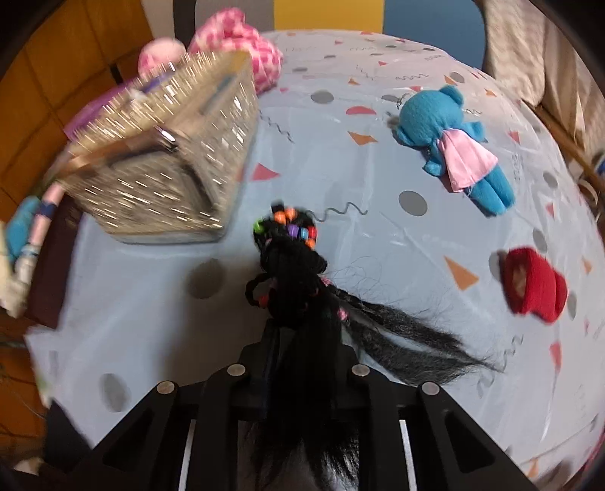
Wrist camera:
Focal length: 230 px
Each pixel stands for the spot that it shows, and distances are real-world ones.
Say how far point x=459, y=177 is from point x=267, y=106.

roughly 240 mm

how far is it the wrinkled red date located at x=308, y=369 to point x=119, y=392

I can't see the wrinkled red date here.

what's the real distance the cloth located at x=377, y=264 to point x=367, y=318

roughly 42 mm

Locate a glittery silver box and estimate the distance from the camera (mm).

x=163, y=162, 105 mm

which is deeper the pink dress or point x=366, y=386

Farther: the pink dress

